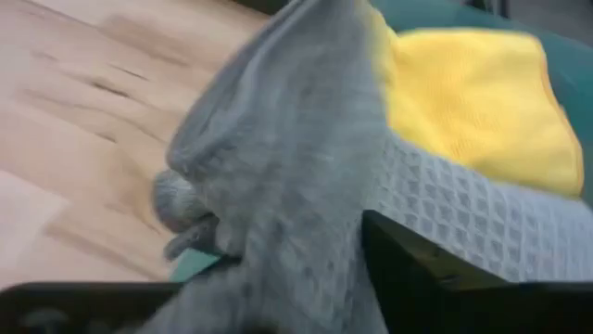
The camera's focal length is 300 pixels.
1. To drag the yellow towel located at (473, 102) toward the centre of the photo, which way should it be pulled, right or left?
left
2. If the yellow towel located at (473, 102) were pushed a little toward the right edge of the frame, would it get farther from the centre?
yes
